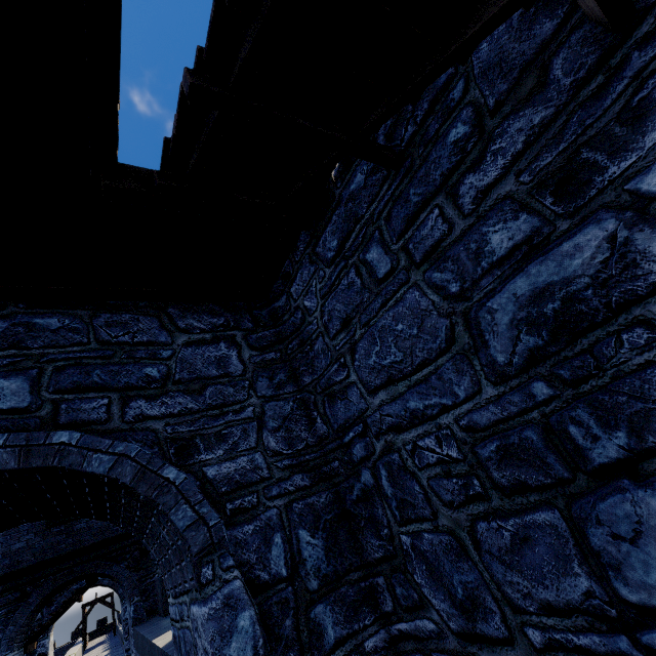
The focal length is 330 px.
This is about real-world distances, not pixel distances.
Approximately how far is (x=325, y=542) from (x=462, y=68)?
169 inches

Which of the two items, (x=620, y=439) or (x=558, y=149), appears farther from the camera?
(x=558, y=149)

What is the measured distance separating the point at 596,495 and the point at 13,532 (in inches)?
590

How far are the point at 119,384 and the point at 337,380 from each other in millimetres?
2261

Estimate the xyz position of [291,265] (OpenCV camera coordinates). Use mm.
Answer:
(-492, -839, 4438)

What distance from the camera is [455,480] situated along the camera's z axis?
2.54m

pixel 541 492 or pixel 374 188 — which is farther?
pixel 374 188

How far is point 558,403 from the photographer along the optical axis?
1.95m

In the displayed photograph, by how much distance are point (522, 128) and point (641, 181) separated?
752 mm

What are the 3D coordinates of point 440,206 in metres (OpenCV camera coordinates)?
(0.87, -0.94, 2.54)

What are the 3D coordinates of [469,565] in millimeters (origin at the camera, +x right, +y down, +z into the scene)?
(1069, 1786, 2469)

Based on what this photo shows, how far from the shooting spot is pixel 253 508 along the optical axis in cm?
324

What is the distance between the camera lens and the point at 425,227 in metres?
2.66

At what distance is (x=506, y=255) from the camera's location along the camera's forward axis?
7.06ft

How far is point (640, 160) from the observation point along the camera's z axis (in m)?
1.62

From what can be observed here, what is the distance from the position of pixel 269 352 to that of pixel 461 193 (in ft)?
9.75

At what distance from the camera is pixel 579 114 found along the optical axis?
181cm

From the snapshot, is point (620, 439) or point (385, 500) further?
point (385, 500)

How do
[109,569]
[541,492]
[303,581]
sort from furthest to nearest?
[109,569], [303,581], [541,492]

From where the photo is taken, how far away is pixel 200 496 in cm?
300

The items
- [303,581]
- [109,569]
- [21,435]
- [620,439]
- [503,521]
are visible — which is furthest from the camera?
[109,569]

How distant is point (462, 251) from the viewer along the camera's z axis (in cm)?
240

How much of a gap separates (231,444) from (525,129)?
3.65 m
